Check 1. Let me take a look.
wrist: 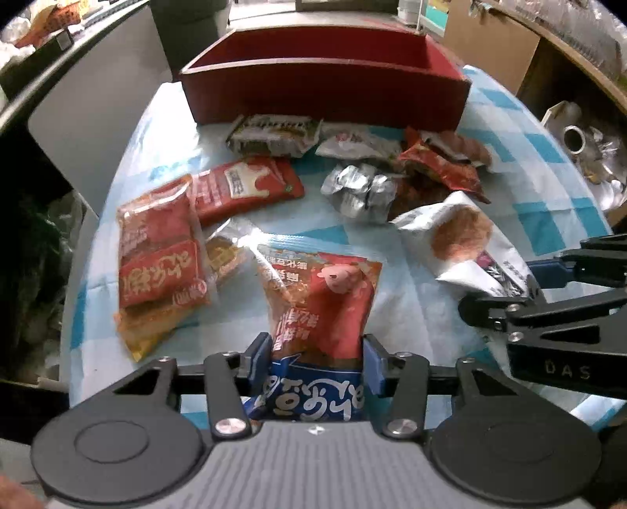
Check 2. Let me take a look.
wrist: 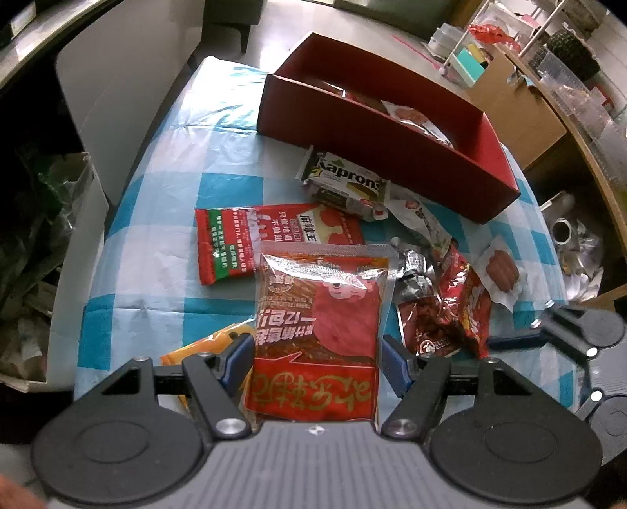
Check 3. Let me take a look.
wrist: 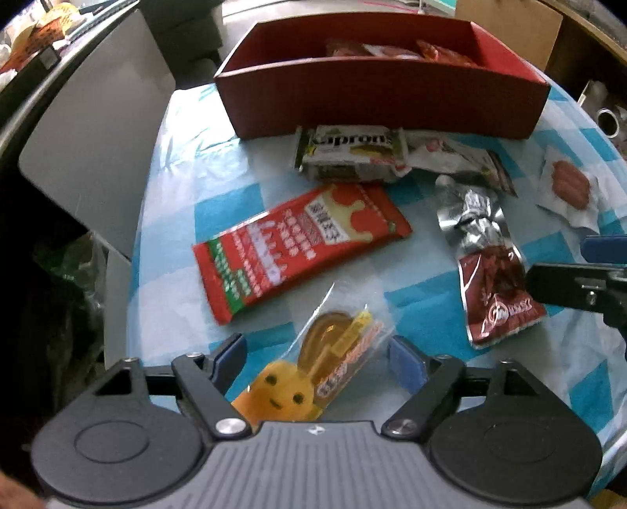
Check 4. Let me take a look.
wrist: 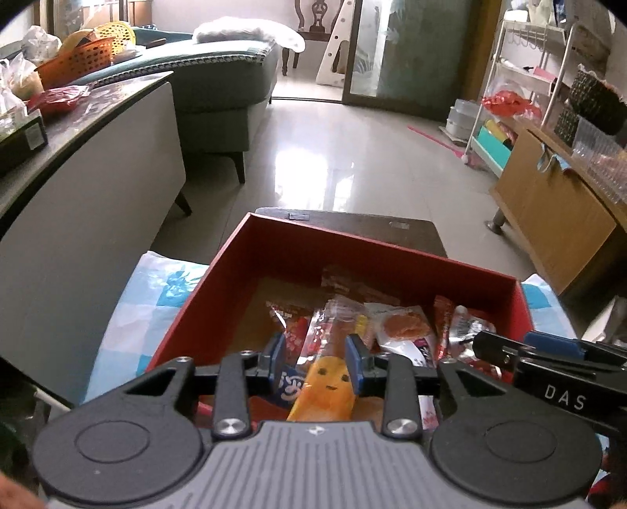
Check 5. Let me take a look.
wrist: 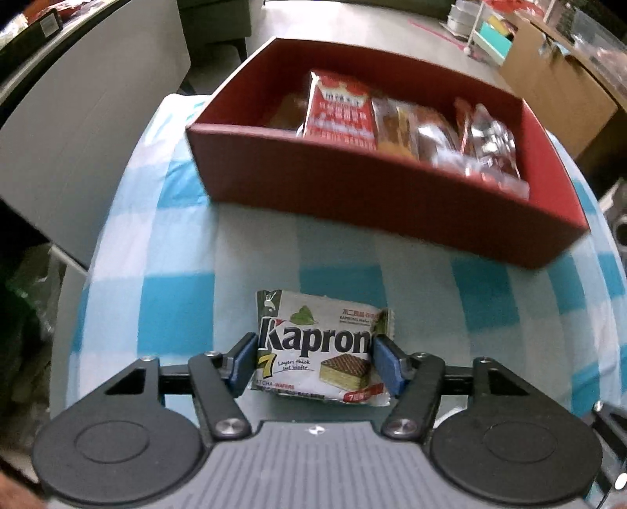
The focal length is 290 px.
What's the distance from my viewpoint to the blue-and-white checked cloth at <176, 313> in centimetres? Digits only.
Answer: 17.1
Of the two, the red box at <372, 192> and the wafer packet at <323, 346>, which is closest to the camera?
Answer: wafer packet
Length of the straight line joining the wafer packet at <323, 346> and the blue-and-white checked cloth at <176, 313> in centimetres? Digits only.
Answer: 10.2
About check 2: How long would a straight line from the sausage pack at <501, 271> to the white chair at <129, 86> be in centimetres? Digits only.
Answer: 54.3
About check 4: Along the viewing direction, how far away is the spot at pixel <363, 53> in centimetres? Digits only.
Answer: 131.6
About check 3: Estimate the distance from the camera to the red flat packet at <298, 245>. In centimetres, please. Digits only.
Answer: 17.4
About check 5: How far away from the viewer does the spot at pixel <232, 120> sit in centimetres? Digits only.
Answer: 19.2
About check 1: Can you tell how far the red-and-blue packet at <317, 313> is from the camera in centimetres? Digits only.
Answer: 14.5
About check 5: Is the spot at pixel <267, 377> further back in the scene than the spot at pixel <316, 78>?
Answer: No
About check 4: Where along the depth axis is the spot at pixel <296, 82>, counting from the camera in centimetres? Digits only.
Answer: 180.4
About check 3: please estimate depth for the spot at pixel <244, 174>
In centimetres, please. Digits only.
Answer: 21.7
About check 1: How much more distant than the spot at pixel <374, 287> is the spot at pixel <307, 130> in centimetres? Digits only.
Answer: 8.1
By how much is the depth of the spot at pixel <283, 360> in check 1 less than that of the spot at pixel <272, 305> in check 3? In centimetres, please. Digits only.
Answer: 3.9
